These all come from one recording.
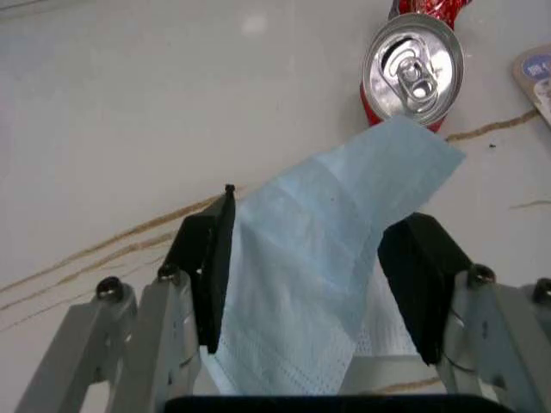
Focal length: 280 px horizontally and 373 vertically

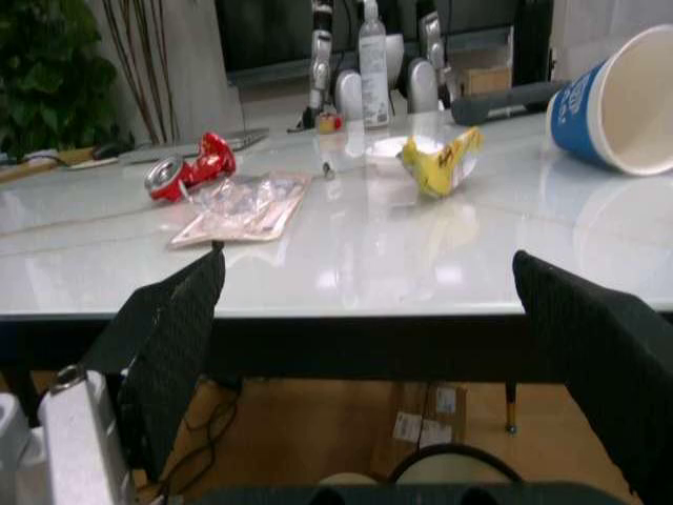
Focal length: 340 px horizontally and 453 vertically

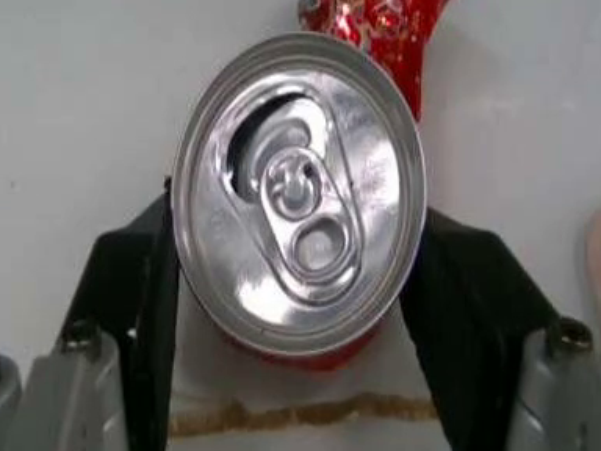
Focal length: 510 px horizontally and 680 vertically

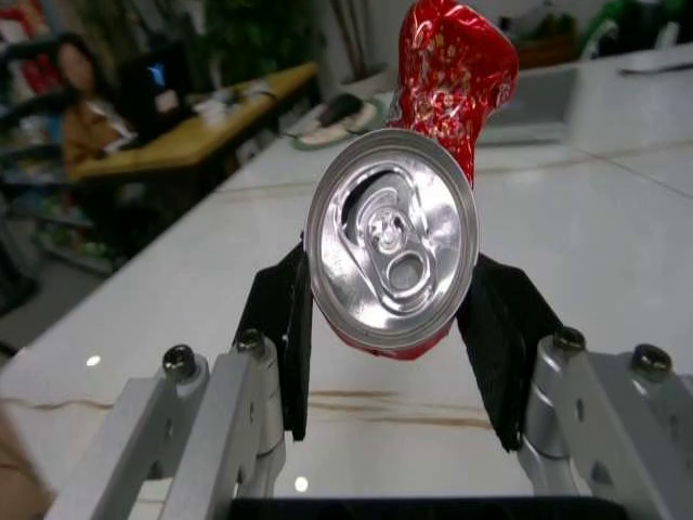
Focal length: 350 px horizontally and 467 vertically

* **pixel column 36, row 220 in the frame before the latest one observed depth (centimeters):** 13.8
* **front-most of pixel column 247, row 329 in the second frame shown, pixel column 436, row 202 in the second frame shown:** pixel column 247, row 329 in the second frame shown
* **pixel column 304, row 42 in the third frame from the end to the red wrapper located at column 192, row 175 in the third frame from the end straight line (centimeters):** 207.3
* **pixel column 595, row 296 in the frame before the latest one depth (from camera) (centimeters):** 12.6
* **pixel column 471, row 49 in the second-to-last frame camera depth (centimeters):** 18.0
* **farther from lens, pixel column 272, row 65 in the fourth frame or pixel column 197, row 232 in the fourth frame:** pixel column 272, row 65 in the fourth frame
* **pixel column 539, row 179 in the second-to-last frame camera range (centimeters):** 14.9
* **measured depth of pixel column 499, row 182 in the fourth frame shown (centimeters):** 42.5
